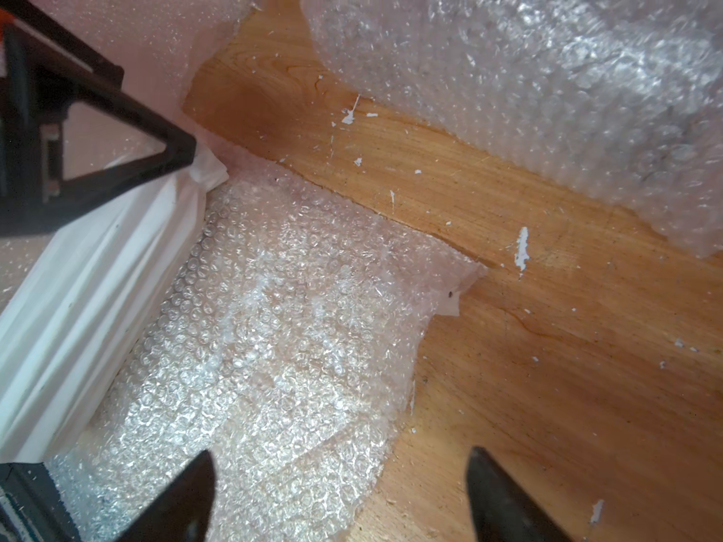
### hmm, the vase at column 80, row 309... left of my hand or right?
The answer is left.

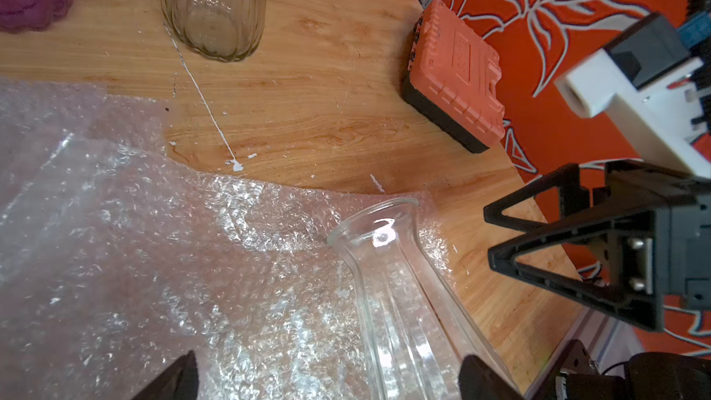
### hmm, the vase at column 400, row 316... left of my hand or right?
The answer is right.

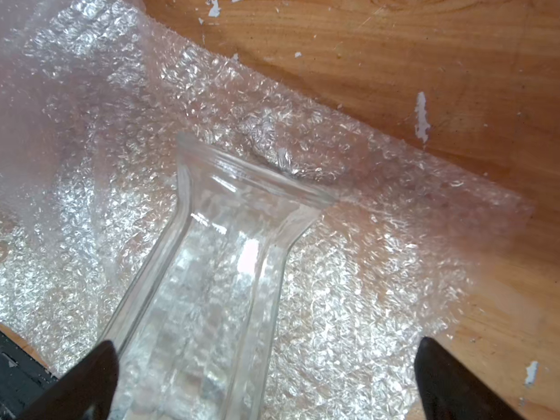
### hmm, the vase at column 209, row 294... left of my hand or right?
The answer is left.

